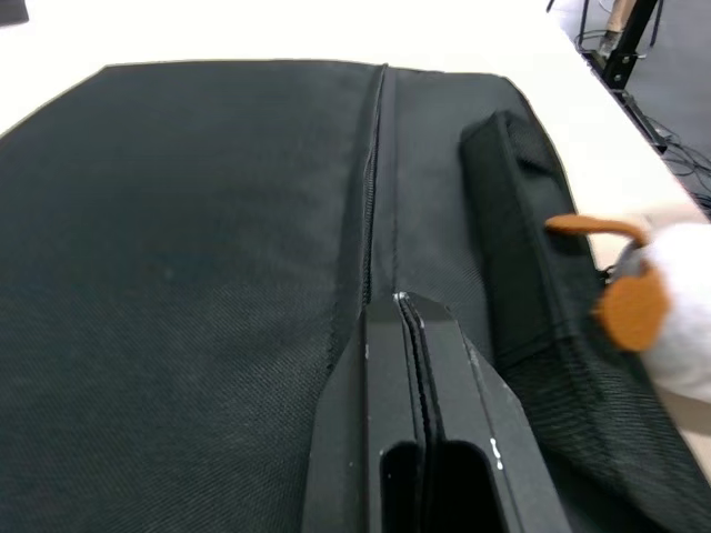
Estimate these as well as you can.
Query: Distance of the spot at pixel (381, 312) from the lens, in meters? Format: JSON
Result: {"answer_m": 0.078}
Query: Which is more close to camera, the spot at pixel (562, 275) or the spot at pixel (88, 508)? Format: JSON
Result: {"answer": "spot at pixel (88, 508)"}
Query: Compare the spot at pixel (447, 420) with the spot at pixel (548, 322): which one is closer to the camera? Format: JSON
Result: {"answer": "spot at pixel (447, 420)"}
